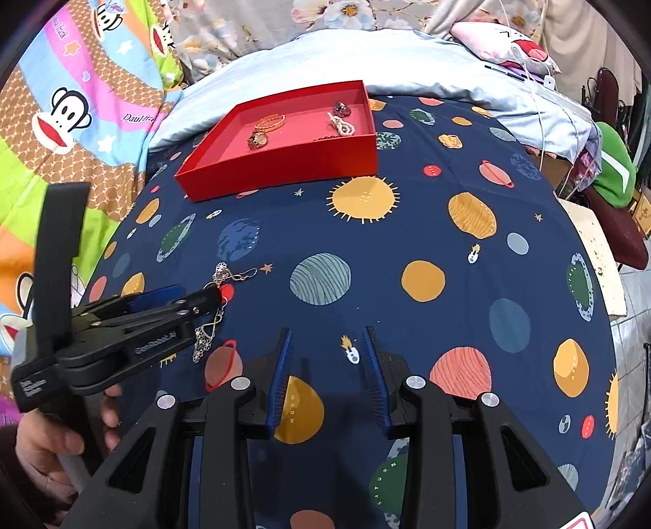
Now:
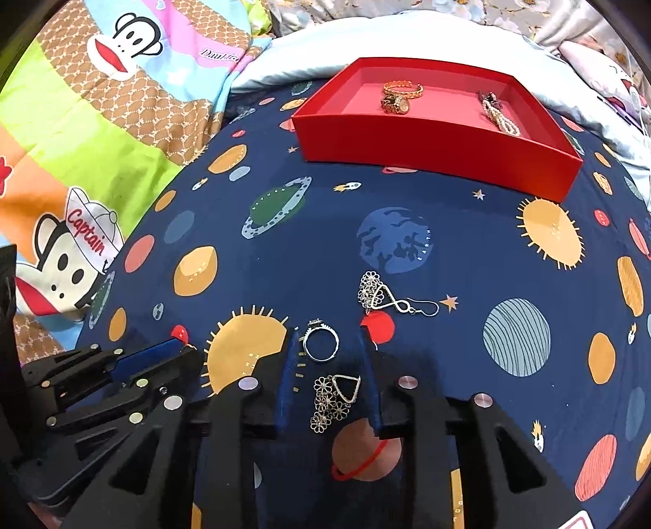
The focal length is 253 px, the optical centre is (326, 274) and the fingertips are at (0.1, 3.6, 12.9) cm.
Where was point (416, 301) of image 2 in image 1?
[244, 273]
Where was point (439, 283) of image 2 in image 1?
[261, 258]
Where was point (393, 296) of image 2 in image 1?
[232, 273]
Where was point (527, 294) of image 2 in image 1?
[329, 248]
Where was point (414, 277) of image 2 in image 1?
[245, 259]
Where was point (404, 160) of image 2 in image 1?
[253, 183]
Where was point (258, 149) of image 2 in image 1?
[167, 200]
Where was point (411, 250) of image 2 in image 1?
[246, 243]
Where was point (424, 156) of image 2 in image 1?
[266, 177]
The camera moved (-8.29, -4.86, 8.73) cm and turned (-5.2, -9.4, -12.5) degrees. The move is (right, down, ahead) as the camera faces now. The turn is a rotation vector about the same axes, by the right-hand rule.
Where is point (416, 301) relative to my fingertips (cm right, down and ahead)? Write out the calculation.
In image 1: (244, 273)
Lens distortion: small
Corrected for the turn = (244, 273) rotated by (5.2, 9.4, 12.5) degrees = (292, 238)
Parallax in x = 292 - 416 = -124 px
Pixels from centre = 292 - 326 = -34 px
Depth = (focal length · move right - pixels from centre · move ahead) / parallax = (253 · (-8.29) - (-34) · 8.73) / (-124) = (-2097.37 - (-296.82)) / (-124) = -1800.55 / (-124) = 14.5 cm
Right of the camera ≈ 5.4 cm
Down from the camera ≈ 1.7 cm
Offset = (right, down, depth) - fingertips = (5.4, 1.7, 14.5) - (0.1, 3.6, 12.9) = (5.3, -1.9, 1.6) cm
Between the fingers? no
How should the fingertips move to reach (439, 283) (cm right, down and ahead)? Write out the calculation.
In image 1: (261, 258)
Lens distortion: too large to triangulate
Depth by eye ≈ 14.0 cm
Right of the camera ≈ 6.7 cm
Down from the camera ≈ 0.6 cm
Offset = (right, down, depth) - fingertips = (6.7, 0.6, 14.0) - (0.1, 3.6, 12.9) = (6.6, -3.0, 1.1) cm
Between the fingers? no
